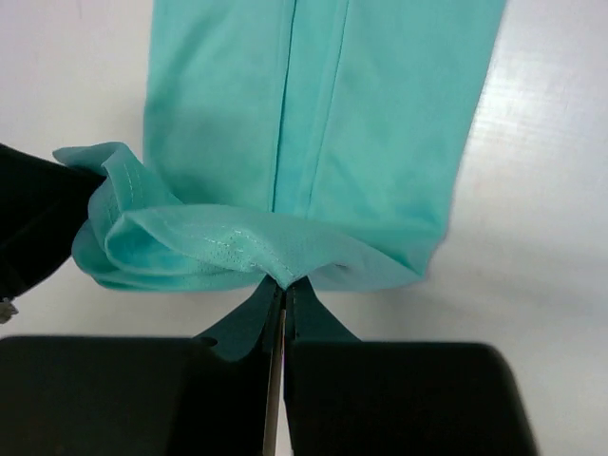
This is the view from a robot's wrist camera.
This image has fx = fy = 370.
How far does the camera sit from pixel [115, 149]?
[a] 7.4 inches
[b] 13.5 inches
[a] 7.4 inches

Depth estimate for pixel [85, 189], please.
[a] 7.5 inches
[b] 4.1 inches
[a] 7.5 inches

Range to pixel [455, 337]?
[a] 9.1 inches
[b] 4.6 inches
[a] 9.1 inches

